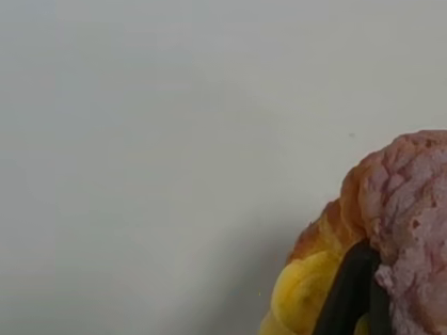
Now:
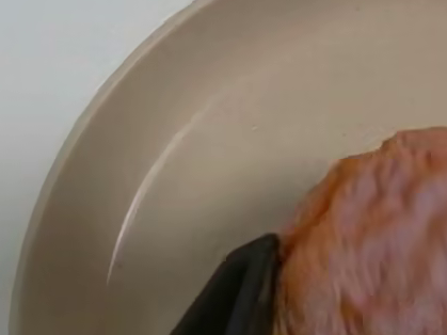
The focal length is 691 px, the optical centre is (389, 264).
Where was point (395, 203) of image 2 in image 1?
moved
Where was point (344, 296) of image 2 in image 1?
moved
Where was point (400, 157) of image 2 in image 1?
moved
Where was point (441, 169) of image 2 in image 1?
moved
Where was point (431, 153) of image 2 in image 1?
moved
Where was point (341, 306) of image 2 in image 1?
moved
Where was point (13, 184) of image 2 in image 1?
out of view
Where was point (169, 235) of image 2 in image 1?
out of view
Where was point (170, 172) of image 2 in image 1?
out of view
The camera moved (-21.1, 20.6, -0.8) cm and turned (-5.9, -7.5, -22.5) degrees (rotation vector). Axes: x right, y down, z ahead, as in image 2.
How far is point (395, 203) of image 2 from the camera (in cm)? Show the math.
Match in image 1: it moved, so can't triangulate
Depth by eye ≈ 11.4 cm
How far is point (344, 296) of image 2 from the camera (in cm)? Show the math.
Match in image 1: it moved, so can't triangulate
Depth by eye ≈ 11.3 cm
